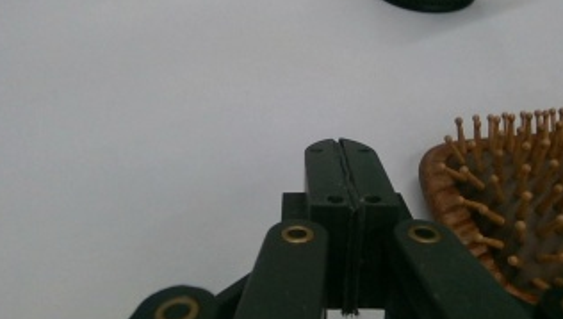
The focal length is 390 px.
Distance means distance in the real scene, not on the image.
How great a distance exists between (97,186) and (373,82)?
0.159 metres

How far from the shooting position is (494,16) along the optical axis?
280mm

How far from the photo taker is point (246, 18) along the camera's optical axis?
28.3 centimetres

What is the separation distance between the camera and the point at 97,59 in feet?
0.824

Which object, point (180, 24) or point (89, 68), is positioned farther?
point (180, 24)

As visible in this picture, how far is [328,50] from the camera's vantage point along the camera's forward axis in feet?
0.832

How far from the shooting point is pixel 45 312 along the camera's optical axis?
0.471 feet

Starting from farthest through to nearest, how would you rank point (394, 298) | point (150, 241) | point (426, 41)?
point (426, 41) → point (150, 241) → point (394, 298)

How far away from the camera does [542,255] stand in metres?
0.131

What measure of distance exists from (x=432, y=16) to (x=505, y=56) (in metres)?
0.063

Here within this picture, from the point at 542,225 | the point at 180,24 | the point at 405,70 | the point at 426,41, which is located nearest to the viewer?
the point at 542,225

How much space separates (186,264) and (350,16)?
21.4cm

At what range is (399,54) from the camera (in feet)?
0.818

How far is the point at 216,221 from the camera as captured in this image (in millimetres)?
168

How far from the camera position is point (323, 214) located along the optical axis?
0.074 meters

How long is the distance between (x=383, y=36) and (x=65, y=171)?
8.30 inches

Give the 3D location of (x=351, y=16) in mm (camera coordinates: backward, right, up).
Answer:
(-283, 52, 106)

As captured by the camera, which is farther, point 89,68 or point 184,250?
point 89,68

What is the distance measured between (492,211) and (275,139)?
0.105 meters

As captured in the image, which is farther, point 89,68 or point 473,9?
point 473,9

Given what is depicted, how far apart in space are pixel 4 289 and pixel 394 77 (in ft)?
0.710

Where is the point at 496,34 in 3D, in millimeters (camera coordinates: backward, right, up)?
(-264, 152, 88)

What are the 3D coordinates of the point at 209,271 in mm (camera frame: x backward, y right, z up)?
(-152, -28, -44)
